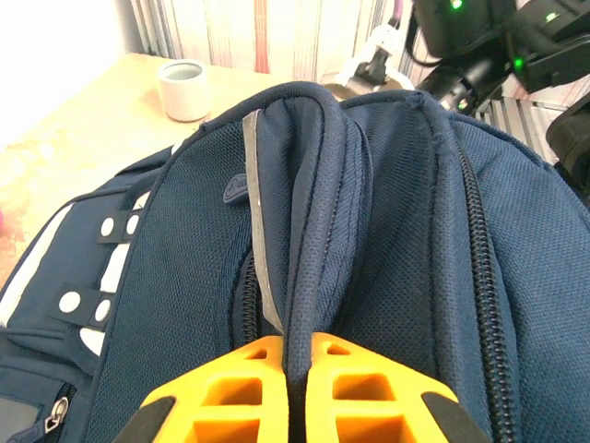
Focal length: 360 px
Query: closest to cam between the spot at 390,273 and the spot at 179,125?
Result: The spot at 390,273.
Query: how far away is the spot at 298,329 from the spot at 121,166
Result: 20.3 in.
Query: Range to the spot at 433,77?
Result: 12.9 in.
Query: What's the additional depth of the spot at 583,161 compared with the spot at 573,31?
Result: 4.5 in.
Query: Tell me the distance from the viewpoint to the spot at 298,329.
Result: 2.9 in.
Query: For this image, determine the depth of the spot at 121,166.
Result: 20.3 in.
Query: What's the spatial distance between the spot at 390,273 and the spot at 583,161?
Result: 16.5 in.
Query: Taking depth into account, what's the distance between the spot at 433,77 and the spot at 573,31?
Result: 4.0 in.
